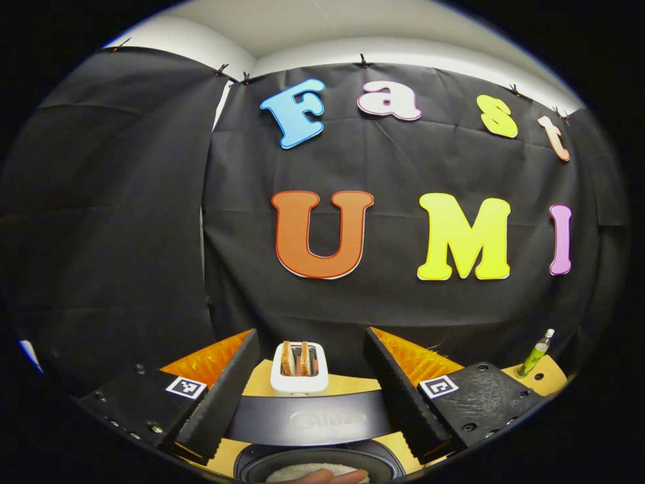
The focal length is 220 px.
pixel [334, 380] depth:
52.7 centimetres
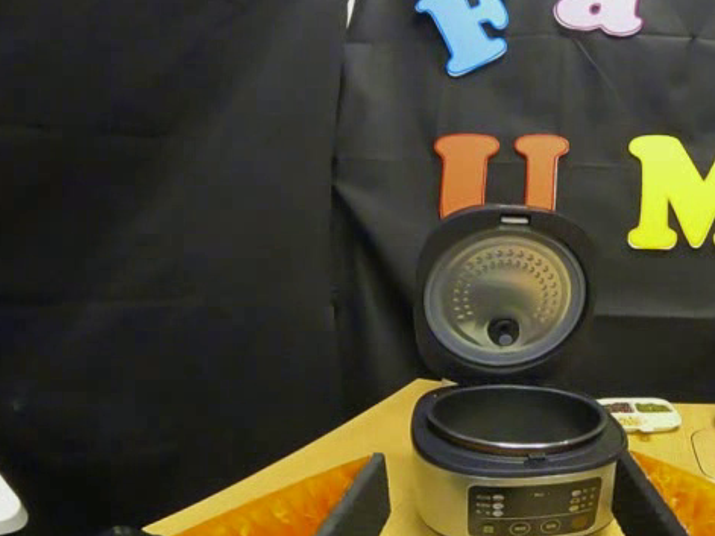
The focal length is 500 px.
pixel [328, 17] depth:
114.2 centimetres
